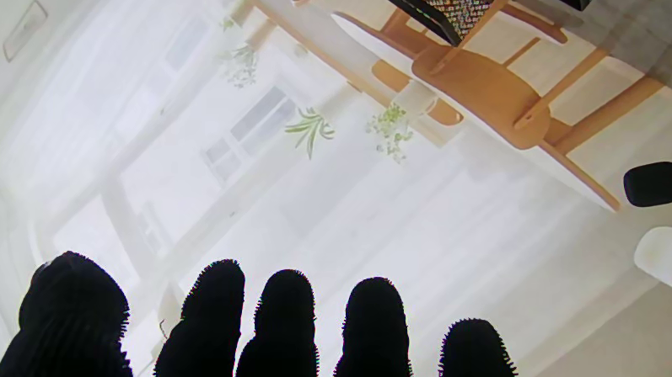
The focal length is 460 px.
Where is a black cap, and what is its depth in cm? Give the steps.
Location: (651, 181)
Endpoints: (648, 164), (656, 204)
Apparent span = √((656 − 648)² + (204 − 164)²) = 41 px
Real span ≈ 1.6 cm
Depth = focal length × real span ÷ apparent span = 460 × 1.6 ÷ 41 = 18.0 cm
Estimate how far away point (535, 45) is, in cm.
48.2
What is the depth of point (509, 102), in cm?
47.7
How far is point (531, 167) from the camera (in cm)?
45.5
